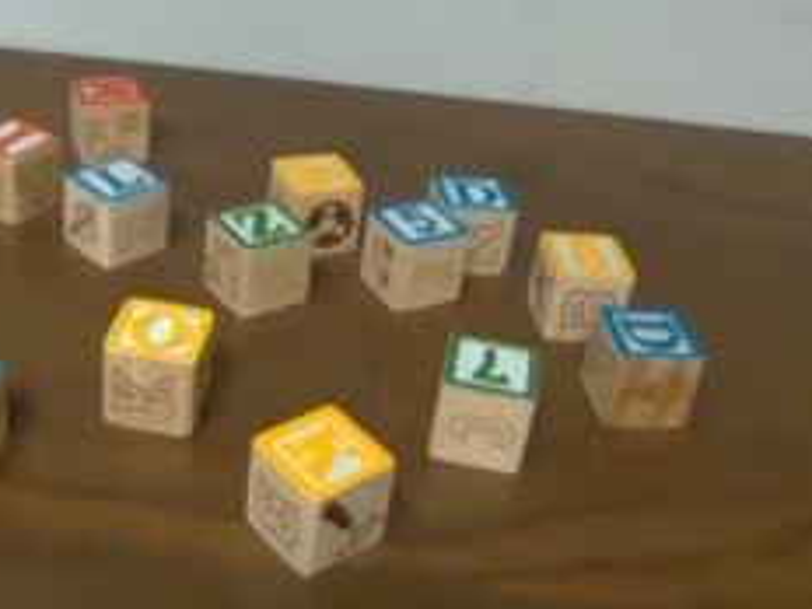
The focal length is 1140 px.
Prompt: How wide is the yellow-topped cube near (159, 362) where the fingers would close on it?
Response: 34 millimeters.

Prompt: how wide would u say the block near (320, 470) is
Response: 44 millimeters.

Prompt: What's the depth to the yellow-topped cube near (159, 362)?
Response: 350 millimeters.

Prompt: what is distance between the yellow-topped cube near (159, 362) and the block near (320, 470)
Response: 68 millimeters.

